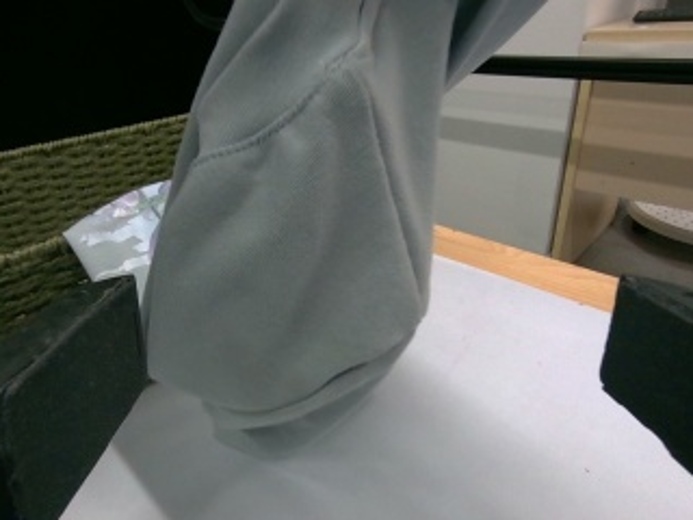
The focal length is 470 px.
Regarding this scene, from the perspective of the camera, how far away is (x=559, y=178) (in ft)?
4.353

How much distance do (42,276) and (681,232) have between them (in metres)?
1.770

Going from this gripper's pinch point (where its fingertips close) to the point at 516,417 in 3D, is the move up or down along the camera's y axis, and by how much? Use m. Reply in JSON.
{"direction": "down", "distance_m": 0.086}

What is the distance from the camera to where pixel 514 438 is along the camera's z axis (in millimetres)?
267

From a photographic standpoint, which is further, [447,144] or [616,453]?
[447,144]

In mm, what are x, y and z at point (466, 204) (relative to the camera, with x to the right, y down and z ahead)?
(388, -179, 1537)

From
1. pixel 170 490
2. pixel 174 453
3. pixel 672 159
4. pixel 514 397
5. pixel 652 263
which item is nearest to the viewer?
pixel 170 490

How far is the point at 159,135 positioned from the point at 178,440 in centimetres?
36.1

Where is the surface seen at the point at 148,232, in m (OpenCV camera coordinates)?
(-0.115, -0.016, 0.268)

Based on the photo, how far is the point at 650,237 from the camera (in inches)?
65.33

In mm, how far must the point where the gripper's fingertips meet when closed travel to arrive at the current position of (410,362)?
226

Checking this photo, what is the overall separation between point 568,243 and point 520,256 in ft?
3.549

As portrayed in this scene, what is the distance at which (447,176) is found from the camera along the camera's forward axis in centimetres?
154.2

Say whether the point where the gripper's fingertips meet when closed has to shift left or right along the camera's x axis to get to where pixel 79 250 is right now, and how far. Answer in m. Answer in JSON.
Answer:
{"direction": "left", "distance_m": 0.148}

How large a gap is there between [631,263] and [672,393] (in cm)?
167.0

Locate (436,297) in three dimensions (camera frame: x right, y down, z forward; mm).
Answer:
(74, 31, 395)

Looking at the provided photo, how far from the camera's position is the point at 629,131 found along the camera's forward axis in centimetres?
119.7

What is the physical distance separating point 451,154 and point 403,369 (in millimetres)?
1282

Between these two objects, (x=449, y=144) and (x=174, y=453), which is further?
(x=449, y=144)

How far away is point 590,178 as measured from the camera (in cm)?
130.2

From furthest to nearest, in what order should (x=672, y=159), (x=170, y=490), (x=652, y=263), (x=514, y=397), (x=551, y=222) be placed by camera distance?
(x=652, y=263) > (x=551, y=222) > (x=672, y=159) > (x=514, y=397) > (x=170, y=490)

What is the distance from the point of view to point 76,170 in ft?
1.528

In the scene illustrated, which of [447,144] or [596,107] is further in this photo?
[447,144]

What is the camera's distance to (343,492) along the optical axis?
0.240 metres

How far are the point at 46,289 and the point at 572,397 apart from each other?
313 mm

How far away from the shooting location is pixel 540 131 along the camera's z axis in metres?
1.305

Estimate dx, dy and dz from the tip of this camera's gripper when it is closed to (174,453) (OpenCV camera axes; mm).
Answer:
(-103, 104, 150)
